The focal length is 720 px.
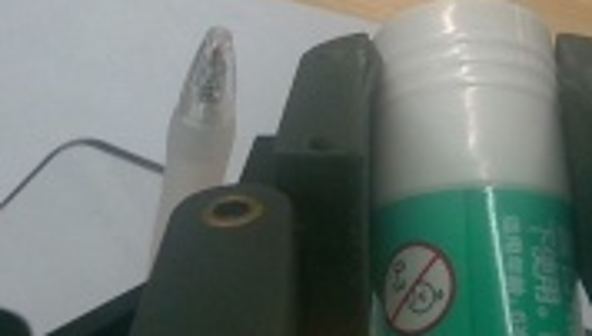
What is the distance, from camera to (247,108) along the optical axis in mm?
303

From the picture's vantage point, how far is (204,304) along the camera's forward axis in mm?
59

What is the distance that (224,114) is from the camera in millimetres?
128

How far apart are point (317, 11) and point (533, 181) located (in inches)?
10.65

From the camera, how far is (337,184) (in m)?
0.07

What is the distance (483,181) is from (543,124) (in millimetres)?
12

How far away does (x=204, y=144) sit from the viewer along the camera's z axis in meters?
0.13

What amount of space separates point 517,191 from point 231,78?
2.55 inches

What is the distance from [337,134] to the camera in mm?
73

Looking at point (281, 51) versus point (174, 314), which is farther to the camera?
point (281, 51)

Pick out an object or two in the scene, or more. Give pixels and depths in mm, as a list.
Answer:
- green glue stick (473, 267): 70 mm

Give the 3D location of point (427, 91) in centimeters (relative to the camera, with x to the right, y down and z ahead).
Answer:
(1.5, -0.8, 7.9)

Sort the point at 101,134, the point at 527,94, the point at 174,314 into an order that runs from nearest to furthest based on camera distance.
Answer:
1. the point at 174,314
2. the point at 527,94
3. the point at 101,134

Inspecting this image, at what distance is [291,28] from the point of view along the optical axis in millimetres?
330

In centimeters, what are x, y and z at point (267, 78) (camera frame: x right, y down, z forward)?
(-1.1, -3.9, 31.2)

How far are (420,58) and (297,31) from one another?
0.25 meters

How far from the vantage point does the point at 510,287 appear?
0.07m

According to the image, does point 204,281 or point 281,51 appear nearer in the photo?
point 204,281
